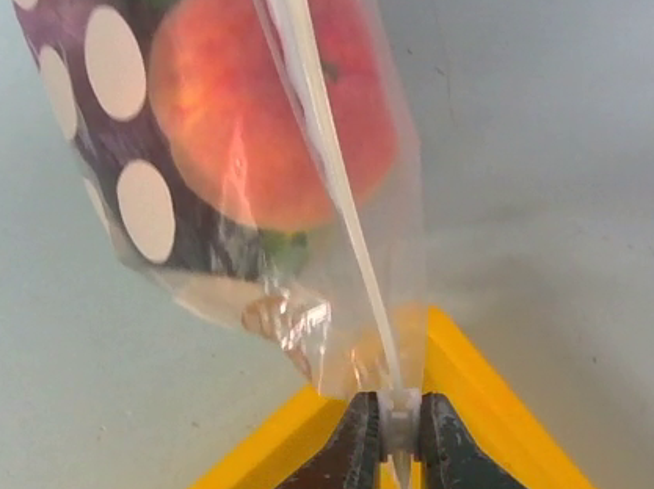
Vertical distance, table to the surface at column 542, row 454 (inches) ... 2.4
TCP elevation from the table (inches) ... 8.1
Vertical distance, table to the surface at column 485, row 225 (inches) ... 0.0
